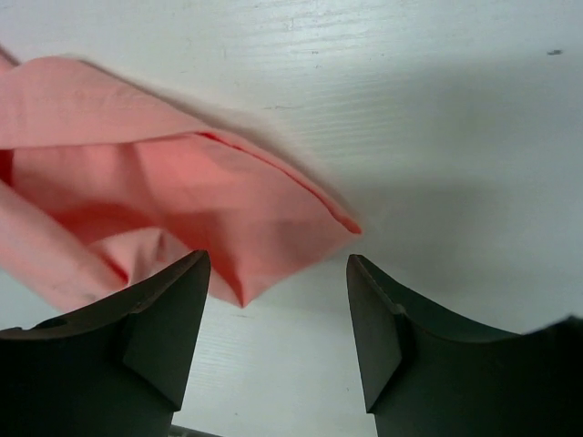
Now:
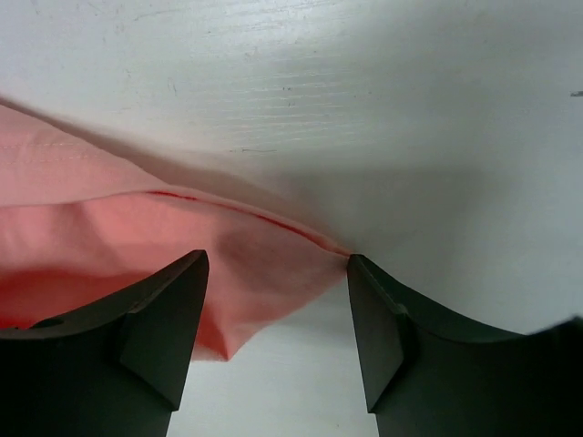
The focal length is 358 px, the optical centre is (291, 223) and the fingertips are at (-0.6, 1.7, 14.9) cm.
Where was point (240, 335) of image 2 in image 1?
[256, 286]
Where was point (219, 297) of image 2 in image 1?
[239, 248]
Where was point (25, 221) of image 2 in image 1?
[92, 157]
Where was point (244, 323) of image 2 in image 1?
[261, 275]
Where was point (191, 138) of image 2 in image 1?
[235, 97]
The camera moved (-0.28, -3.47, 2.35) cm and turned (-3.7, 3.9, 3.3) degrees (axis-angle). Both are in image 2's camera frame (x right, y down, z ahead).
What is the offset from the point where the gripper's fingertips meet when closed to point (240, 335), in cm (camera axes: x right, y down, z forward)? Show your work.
In image 1: (256, 286)
Lens distortion: small
With the camera's turn undone = (256, 286) rotated by (3.7, -3.9, -3.3) degrees = (235, 265)
Disparity in y = 265 - 335 = -70 px
Pixels from centre = 265 - 223 = 42 px
Depth = (focal length * move down - pixels from centre * move ahead) / disparity = (358 * (-3.47) - 42 * 2.35) / (-70) = (-1242.26 - 98.7) / (-70) = -1340.96 / (-70) = 19.2 cm
Right of the camera = (x - centre x) * depth / focal length = (240 - 291) * 19.2 / 358 = -2.7 cm
Down from the camera = (y - centre y) * depth / focal length = (335 - 223) * 19.2 / 358 = 6.0 cm
From the fingertips = (right, down, depth) - fingertips = (-2.7, 6.0, 19.2) - (-0.6, 1.7, 14.9) = (-2.1, 4.3, 4.3) cm
If I closed now, would that point be between the fingertips? no
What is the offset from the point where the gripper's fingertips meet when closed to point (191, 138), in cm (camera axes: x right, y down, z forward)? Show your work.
In image 1: (235, 97)
Lens distortion: small
With the camera's turn undone = (235, 97) rotated by (3.7, -3.9, -3.3) degrees = (200, 73)
Disparity in y = 73 - 138 = -65 px
Pixels from centre = 73 - 223 = -150 px
Depth = (focal length * move down - pixels from centre * move ahead) / disparity = (358 * (-3.47) - (-150) * 2.35) / (-65) = (-1242.26 - (-352.5)) / (-65) = -889.76 / (-65) = 13.7 cm
Right of the camera = (x - centre x) * depth / focal length = (191 - 291) * 13.7 / 358 = -3.8 cm
Down from the camera = (y - centre y) * depth / focal length = (138 - 223) * 13.7 / 358 = -3.3 cm
From the fingertips = (right, down, depth) - fingertips = (-3.8, -3.3, 13.7) - (-0.6, 1.7, 14.9) = (-3.2, -5.0, -1.2) cm
If I closed now, would that point be between the fingertips? no
